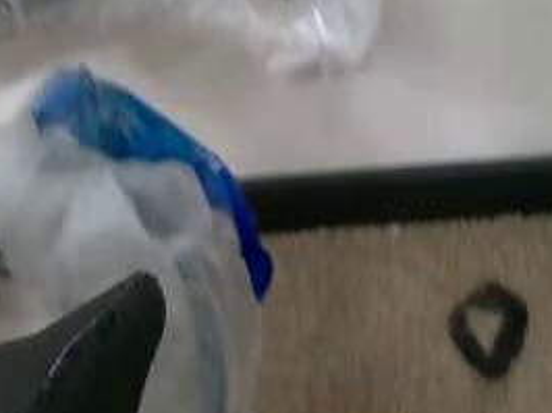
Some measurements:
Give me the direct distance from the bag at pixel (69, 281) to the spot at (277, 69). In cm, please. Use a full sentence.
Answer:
The bag at pixel (69, 281) and the spot at (277, 69) are 20.3 cm apart.
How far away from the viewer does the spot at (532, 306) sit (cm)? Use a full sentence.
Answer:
In camera coordinates, the spot at (532, 306) has a depth of 53.2 cm.
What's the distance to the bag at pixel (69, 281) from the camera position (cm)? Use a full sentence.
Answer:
Looking through the camera, the bag at pixel (69, 281) is about 28.3 cm away.
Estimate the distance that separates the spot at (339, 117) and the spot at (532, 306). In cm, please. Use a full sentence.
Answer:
distance from the spot at (339, 117) to the spot at (532, 306) is roughly 19.7 cm
